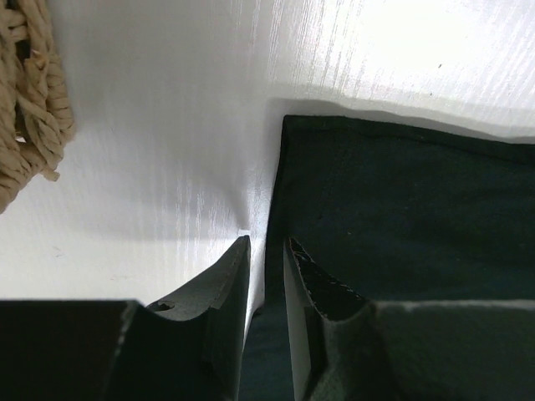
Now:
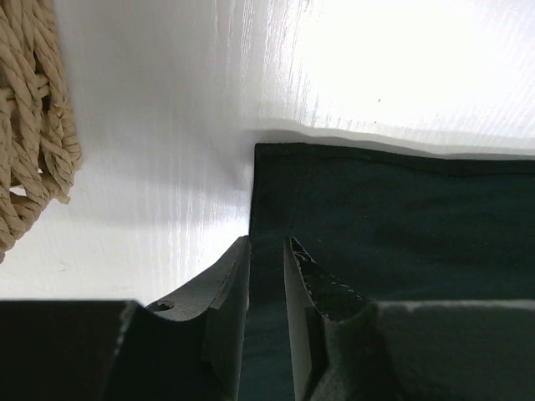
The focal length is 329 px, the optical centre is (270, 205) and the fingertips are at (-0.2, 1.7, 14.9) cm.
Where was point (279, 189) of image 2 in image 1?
[309, 172]
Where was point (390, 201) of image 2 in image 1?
[437, 191]
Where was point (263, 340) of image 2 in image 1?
[275, 337]
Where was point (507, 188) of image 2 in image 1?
out of view
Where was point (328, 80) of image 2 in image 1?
[380, 38]
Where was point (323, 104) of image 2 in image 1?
[370, 69]
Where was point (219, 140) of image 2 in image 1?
[241, 111]
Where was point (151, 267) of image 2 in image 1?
[156, 256]
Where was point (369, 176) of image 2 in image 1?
[416, 160]
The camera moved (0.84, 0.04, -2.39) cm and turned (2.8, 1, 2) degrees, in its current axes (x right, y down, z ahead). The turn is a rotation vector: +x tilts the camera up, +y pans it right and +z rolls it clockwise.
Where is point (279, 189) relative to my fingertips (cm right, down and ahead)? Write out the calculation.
Match in image 1: (309, 172)
Lens distortion: small
With the camera's turn undone = (309, 172) rotated by (-2.8, -1, -2) degrees = (302, 187)
Disparity in x = 302 − 279 = 23 px
Pixels from centre = 302 − 270 = 32 px
Depth = (focal length × move right − pixels from centre × move ahead) / disparity = (329 × 0.84 − 32 × (-2.39)) / 23 = (276.36 − (-76.48)) / 23 = 352.84 / 23 = 15.3 cm
Right of the camera = (x − centre x) × depth / focal length = (279 − 270) × 15.3 / 329 = 0.4 cm
Down from the camera = (y − centre y) × depth / focal length = (189 − 205) × 15.3 / 329 = -0.7 cm
From the fingertips = (right, down, depth) − fingertips = (0.4, -0.7, 15.3) − (-0.2, 1.7, 14.9) = (0.6, -2.4, 0.4) cm
Between the fingers? no
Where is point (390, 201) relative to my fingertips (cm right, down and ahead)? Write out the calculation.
Match in image 1: (437, 191)
Lens distortion: small
With the camera's turn undone = (437, 191) rotated by (-2.8, -1, -2) degrees = (429, 201)
Disparity in x = 429 − 390 = 39 px
Pixels from centre = 429 − 270 = 159 px
Depth = (focal length × move right − pixels from centre × move ahead) / disparity = (329 × 0.84 − 159 × (-2.39)) / 39 = (276.36 − (-380.01)) / 39 = 656.37 / 39 = 16.8 cm
Right of the camera = (x − centre x) × depth / focal length = (390 − 270) × 16.8 / 329 = 6.1 cm
Down from the camera = (y − centre y) × depth / focal length = (201 − 205) × 16.8 / 329 = -0.2 cm
From the fingertips = (right, down, depth) − fingertips = (6.1, -0.2, 16.8) − (-0.2, 1.7, 14.9) = (6.3, -1.9, 1.9) cm
Between the fingers? no
